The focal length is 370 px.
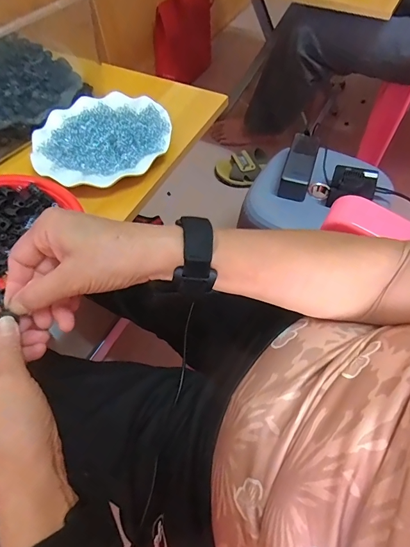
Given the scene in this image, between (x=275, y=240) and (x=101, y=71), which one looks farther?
(x=101, y=71)

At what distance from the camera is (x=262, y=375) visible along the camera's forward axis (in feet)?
1.048

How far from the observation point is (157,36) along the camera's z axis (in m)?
1.301

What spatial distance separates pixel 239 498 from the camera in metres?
0.287

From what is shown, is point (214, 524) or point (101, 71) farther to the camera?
point (101, 71)

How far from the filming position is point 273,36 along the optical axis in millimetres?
944

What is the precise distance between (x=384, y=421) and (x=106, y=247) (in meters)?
0.215

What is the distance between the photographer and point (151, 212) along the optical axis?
3.307ft

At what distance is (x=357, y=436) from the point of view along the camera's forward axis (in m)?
0.232

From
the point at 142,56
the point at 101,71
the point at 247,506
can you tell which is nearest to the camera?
the point at 247,506

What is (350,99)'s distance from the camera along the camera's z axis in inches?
55.56

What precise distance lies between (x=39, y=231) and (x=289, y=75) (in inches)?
38.78

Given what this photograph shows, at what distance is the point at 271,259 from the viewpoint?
29.4 centimetres

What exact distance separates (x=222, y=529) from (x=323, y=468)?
122 millimetres

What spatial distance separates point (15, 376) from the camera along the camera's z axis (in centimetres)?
24.1

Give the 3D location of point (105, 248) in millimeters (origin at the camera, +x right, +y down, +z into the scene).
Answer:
(-71, -17, 259)

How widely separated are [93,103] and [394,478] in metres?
0.557

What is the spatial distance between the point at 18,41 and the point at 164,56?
910mm

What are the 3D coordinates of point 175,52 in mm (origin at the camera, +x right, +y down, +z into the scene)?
(-111, -844, 1393)

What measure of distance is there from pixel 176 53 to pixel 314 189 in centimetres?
99.1

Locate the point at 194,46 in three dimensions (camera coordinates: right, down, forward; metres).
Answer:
(-0.041, -0.874, 1.407)

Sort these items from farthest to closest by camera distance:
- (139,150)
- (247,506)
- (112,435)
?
(139,150) → (112,435) → (247,506)

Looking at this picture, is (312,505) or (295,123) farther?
(295,123)
